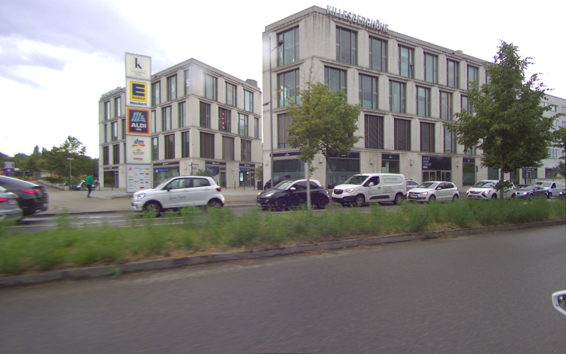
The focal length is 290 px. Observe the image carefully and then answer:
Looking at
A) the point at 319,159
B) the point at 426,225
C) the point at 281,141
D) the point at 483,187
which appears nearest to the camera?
the point at 426,225

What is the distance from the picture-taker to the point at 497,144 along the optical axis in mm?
12245

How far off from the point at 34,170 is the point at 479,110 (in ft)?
312

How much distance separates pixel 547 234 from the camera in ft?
28.0

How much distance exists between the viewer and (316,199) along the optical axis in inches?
572

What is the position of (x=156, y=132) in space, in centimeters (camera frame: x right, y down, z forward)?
(-1900, -664, 4272)

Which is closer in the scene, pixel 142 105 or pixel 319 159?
pixel 142 105

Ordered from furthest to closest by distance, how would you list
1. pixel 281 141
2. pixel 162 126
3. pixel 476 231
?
pixel 162 126 > pixel 281 141 > pixel 476 231

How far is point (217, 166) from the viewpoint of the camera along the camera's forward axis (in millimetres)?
41561

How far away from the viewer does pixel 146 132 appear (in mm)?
20695

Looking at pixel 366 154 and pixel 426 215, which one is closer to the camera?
pixel 426 215

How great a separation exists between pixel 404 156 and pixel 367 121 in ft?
20.5

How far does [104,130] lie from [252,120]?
28792 millimetres

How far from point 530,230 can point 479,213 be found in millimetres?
1525

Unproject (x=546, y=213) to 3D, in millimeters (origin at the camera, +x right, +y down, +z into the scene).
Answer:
(10643, 1359, 11827)

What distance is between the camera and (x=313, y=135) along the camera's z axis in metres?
8.07

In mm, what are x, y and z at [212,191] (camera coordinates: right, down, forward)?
(-3043, 472, 12159)

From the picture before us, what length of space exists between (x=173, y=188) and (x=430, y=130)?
1277 inches

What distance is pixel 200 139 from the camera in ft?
129

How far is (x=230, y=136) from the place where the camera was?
44.5 metres

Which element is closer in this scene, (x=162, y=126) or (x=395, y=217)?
(x=395, y=217)

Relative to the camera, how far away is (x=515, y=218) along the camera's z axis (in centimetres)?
1048

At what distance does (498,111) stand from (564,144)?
33.1 ft
